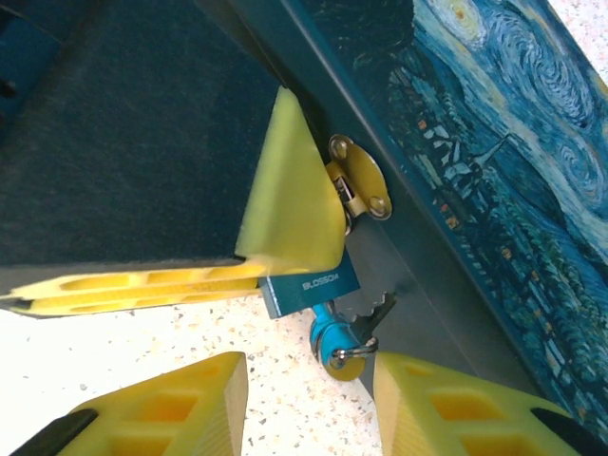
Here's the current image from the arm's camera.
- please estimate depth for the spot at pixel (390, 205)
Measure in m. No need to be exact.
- 0.09 metres.
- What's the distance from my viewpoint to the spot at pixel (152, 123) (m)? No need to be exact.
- 0.06 metres.
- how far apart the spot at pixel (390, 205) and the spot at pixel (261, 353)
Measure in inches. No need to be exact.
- 5 inches.
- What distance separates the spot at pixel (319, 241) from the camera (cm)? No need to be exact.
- 8 centimetres.
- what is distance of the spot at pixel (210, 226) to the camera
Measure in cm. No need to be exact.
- 5 centimetres.
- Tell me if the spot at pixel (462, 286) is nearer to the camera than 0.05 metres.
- No.
